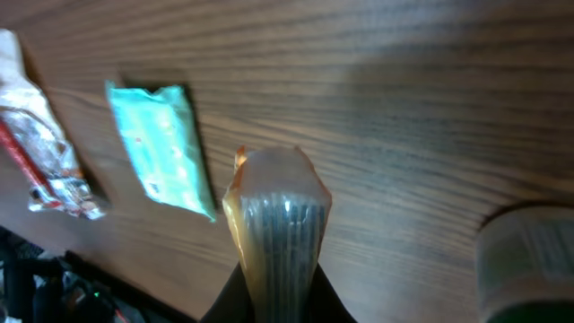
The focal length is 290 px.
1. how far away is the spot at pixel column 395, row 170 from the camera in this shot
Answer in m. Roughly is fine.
0.17m
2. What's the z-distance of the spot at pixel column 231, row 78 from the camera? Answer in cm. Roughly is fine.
19cm
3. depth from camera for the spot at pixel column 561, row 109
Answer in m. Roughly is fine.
0.12m
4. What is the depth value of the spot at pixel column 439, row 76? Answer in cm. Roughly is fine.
14cm
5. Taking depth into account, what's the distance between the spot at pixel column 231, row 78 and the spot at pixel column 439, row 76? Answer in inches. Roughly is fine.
5in
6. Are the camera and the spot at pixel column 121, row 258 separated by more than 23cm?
yes
